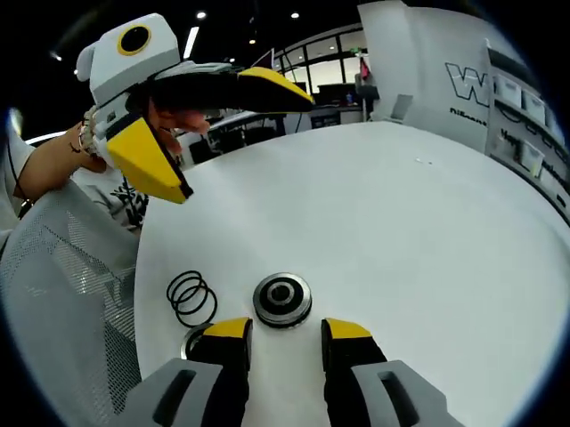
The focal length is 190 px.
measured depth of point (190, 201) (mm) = 315
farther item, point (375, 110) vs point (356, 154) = point (375, 110)
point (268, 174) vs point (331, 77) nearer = point (268, 174)
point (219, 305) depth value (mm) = 145
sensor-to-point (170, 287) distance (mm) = 164
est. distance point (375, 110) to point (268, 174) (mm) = 2366
